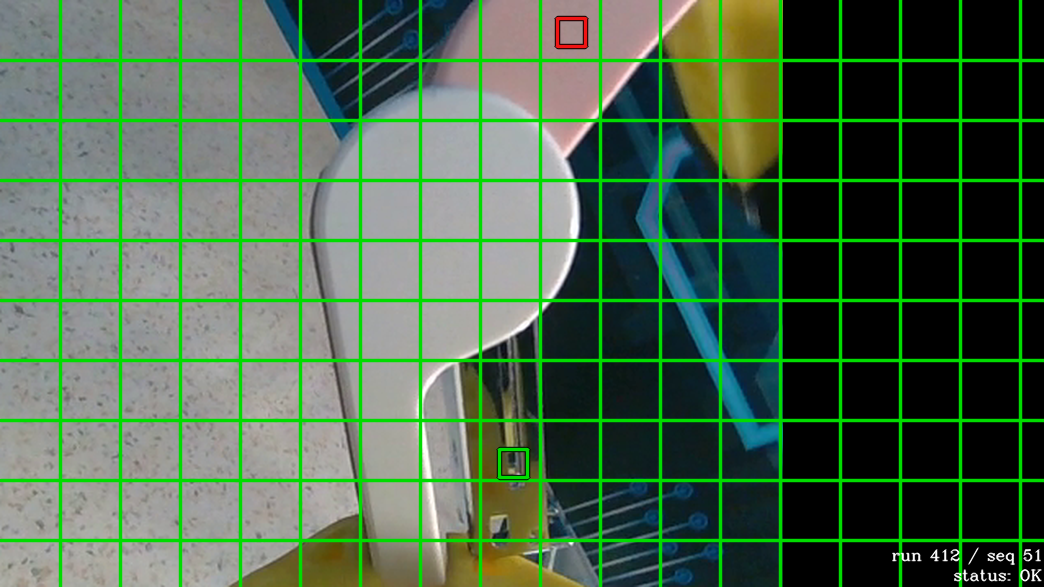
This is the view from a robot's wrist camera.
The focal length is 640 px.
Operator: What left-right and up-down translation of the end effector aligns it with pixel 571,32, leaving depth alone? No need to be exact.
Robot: Right: 1 centimeter, up: 7 centimeters
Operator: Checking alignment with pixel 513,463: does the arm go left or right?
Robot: Right
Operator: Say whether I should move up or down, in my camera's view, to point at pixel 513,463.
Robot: Up
